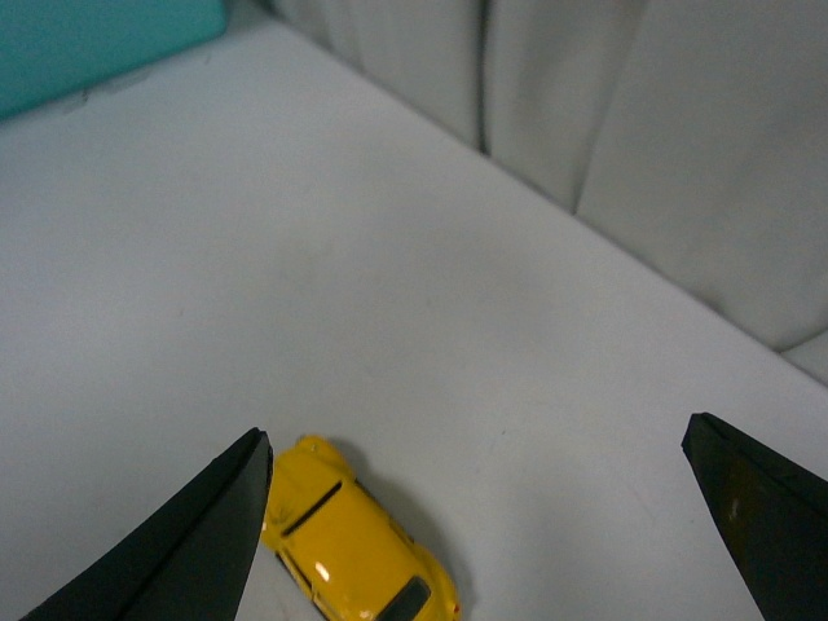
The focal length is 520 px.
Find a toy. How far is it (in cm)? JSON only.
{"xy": [356, 544], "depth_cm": 19.0}
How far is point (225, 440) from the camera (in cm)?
25.9
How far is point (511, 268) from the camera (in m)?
0.328
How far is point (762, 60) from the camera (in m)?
0.193
